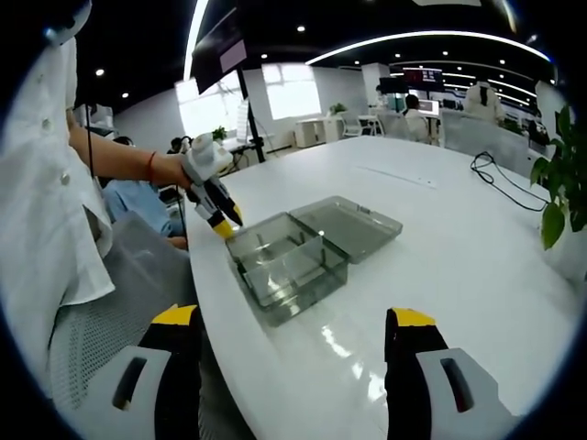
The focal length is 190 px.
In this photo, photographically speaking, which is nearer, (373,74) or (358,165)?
(358,165)

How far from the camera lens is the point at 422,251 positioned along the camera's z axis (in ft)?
0.82

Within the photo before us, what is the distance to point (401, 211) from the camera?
354 millimetres

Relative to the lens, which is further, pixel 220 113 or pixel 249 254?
pixel 220 113

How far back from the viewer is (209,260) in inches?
13.06

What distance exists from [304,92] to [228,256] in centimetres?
594.5

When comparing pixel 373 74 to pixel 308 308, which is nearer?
pixel 308 308

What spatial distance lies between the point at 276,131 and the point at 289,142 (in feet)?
1.67

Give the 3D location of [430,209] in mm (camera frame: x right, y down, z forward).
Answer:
(288, -31, 337)

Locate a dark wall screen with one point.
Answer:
(424,77)

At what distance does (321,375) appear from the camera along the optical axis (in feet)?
0.47

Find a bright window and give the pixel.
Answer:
[289, 91]

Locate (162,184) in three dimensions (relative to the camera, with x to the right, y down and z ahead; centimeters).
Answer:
(-24.6, -7.4, 29.8)

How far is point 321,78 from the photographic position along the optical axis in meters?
4.75

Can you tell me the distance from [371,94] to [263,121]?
337.1cm

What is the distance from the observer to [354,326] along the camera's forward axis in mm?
184

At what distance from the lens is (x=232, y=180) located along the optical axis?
2.519 feet

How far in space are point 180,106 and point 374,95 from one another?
541.2 centimetres

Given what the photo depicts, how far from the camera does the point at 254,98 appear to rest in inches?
170.13
